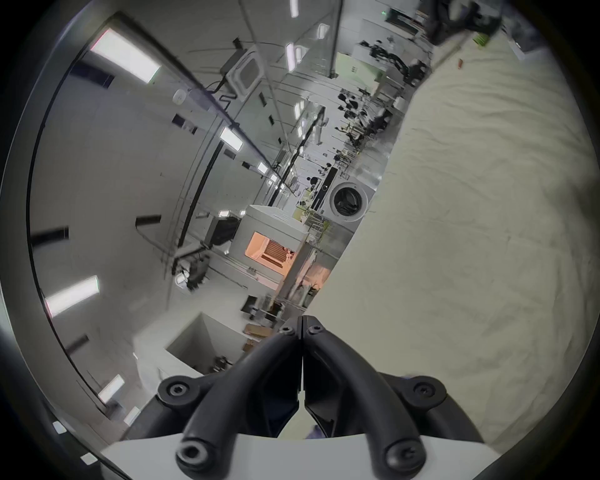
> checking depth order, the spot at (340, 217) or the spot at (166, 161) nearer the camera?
The spot at (340, 217).
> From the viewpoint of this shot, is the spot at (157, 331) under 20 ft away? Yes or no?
Yes.
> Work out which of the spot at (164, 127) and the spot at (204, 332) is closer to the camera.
The spot at (164, 127).
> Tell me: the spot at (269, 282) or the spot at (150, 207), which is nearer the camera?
The spot at (150, 207).
